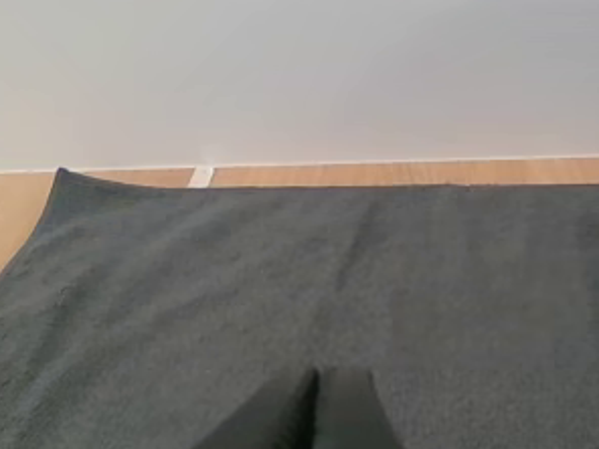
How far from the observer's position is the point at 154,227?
45.0 centimetres

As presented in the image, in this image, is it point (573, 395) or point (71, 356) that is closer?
point (573, 395)

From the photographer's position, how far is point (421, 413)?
0.30 meters

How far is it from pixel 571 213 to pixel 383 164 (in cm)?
12.8

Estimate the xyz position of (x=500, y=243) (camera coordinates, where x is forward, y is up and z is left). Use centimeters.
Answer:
(39.6, -1.0, -10.3)

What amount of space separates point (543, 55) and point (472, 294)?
0.541 ft

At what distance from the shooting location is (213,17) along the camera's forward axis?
461mm

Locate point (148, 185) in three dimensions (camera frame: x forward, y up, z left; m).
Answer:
(0.503, 0.025, 0.091)

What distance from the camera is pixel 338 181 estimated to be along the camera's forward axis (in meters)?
0.48

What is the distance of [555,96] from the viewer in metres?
0.46

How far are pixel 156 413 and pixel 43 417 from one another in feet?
0.15

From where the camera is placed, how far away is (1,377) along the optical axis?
1.176 feet

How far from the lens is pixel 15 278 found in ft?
1.40

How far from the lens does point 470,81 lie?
0.46 metres

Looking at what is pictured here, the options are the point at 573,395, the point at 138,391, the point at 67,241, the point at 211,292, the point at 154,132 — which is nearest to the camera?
the point at 573,395

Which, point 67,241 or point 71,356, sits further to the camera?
point 67,241

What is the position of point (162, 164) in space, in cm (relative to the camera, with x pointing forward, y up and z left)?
(52.1, 3.9, 8.6)

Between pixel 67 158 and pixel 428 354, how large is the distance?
0.30m

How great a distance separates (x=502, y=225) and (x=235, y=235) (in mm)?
143

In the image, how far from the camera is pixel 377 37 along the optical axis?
0.45m

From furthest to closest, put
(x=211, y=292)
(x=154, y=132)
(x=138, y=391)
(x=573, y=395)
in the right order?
(x=154, y=132), (x=211, y=292), (x=138, y=391), (x=573, y=395)

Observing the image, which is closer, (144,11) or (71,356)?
(71,356)

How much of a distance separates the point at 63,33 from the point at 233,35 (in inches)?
3.95
